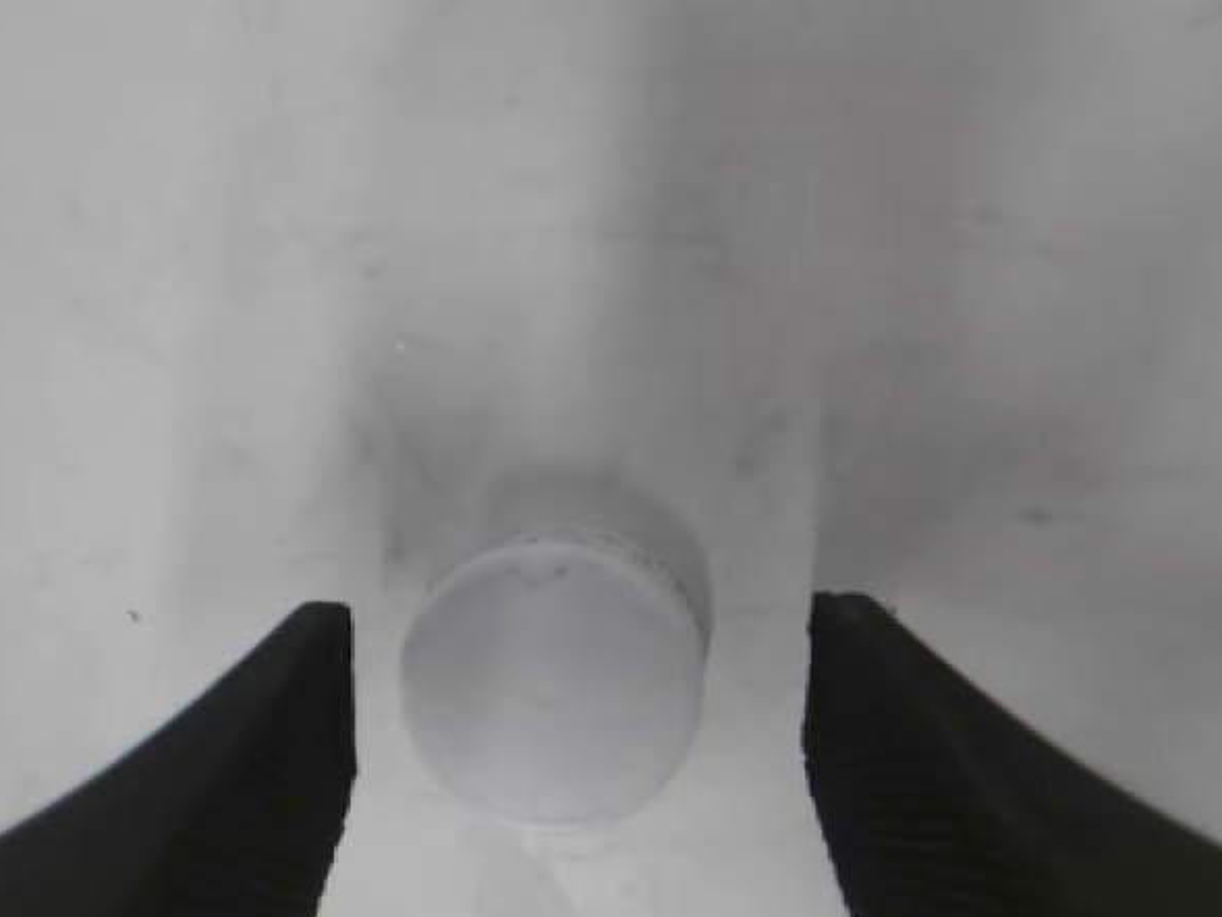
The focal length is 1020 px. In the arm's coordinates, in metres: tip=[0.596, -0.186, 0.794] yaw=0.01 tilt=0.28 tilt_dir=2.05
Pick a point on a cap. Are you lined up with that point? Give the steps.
Cap: pixel (554, 673)
Going straight down, the gripper lands at: (594, 631)
Gap right in the picture ≈ -0.005 m
Gap up in the picture ≈ -0.006 m
Picture right, in the arm's axes = (cos(yaw), sin(yaw)) = (cos(0.01), sin(0.01)) = (1.000, 0.010)
Picture up, in the arm's axes = (-sin(yaw), cos(yaw)) = (-0.010, 1.000)
Move = gap right × picture right + gap up × picture up = -0.005 × (1.000, 0.010) + (-0.006) × (-0.010, 1.000) = (-0.005, -0.006) m
Target = tip + move = (0.596, -0.186) + (-0.005, -0.006) = (0.591, -0.192) m
Length of the move = √((-0.005)² + (-0.006)²) = 0.008 m
Lined up (within 0.02 m)? 0.008 < 0.02, so yes
